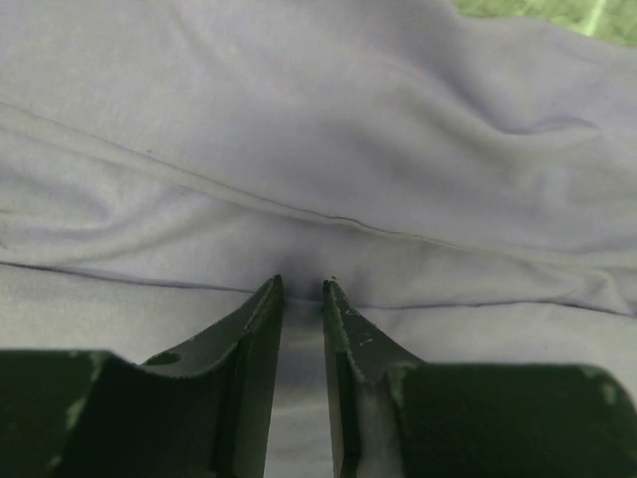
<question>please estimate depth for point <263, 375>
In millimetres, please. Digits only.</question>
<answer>112</answer>
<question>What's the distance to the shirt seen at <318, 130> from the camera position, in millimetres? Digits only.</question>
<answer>141</answer>
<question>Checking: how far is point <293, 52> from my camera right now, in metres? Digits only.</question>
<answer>0.13</answer>
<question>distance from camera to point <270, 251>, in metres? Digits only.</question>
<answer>0.15</answer>
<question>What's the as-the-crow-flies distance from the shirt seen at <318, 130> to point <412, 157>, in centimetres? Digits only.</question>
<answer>4</answer>
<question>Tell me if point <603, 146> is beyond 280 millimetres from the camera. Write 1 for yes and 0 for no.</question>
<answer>0</answer>
